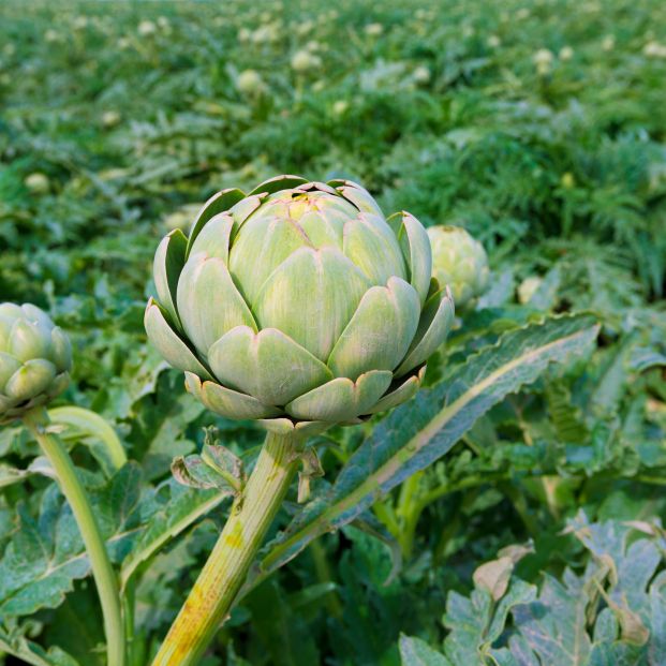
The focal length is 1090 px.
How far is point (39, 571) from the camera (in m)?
0.47
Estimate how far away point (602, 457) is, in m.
0.55
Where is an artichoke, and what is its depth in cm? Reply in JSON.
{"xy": [297, 305], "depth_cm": 36.0}
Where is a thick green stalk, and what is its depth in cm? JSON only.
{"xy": [232, 555], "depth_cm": 39.2}
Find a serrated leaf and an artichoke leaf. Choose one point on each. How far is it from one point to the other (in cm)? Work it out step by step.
Serrated leaf: pixel (432, 425), depth: about 46.8 cm
Artichoke leaf: pixel (266, 365), depth: about 35.5 cm
Difference across the image: about 7.0 cm
Depth difference = 46.8 - 35.5 = 11.3 cm
Straight-line distance = sqrt(difference across the image^2 + depth difference^2) = sqrt(7.0^2 + 11.3^2) = 13.3 cm
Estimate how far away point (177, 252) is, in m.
0.40
